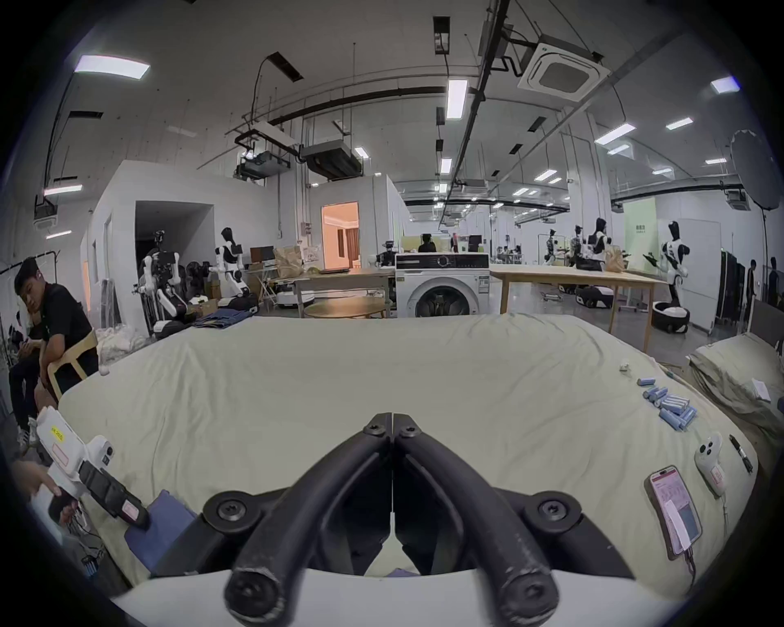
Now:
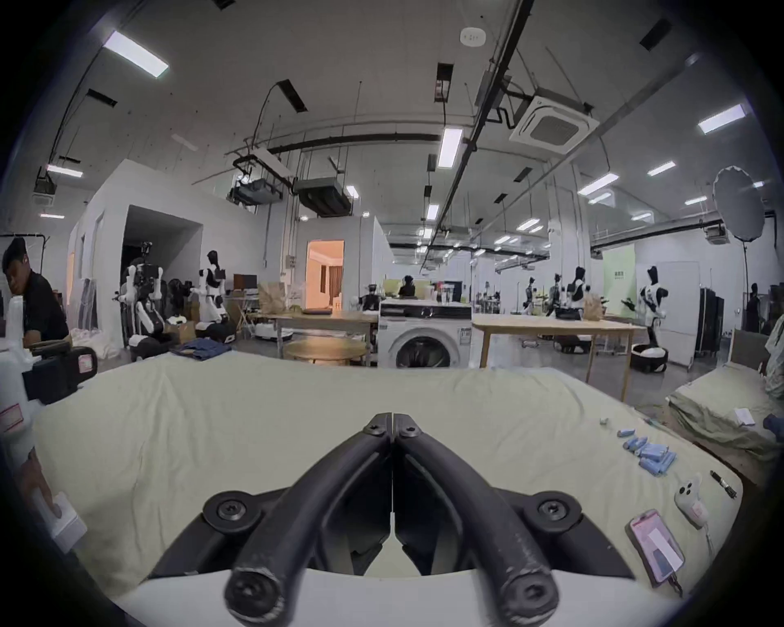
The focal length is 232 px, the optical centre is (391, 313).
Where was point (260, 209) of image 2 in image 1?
[269, 181]
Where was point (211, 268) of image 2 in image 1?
[227, 245]
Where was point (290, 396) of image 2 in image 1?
[309, 348]
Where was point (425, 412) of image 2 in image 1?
[441, 354]
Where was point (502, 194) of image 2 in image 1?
[516, 144]
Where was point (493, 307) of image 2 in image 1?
[514, 261]
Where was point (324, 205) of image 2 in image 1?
[334, 168]
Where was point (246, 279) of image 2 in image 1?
[262, 250]
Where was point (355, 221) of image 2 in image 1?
[367, 181]
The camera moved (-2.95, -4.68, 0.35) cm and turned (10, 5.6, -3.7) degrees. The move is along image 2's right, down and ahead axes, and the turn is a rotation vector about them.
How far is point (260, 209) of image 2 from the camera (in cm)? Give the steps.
Same point in image 1: (269, 181)
Lens distortion: too large to triangulate
Depth ≈ 556.1 cm
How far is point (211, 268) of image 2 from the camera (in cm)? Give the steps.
Same point in image 1: (227, 245)
Lens distortion: too large to triangulate
Depth ≈ 302.6 cm
